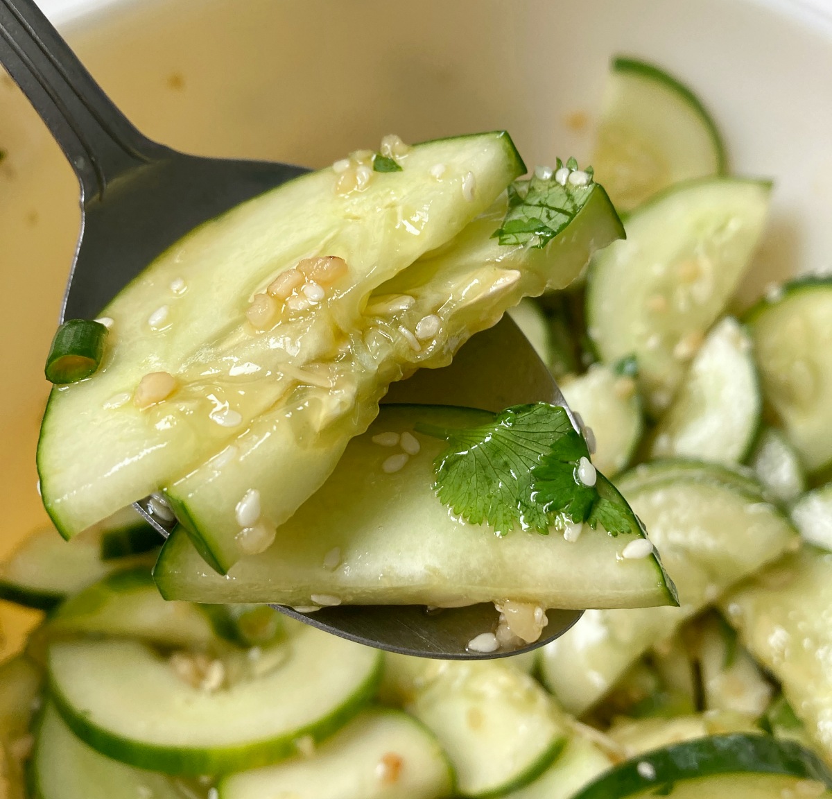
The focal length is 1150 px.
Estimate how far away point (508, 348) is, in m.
0.123
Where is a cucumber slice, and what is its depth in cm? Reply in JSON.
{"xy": [412, 542], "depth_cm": 10.2}
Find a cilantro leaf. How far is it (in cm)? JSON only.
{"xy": [543, 205], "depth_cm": 10.5}
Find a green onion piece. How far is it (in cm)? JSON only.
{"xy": [75, 351], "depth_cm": 10.1}
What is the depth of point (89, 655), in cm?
13.9
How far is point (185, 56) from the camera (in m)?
0.137
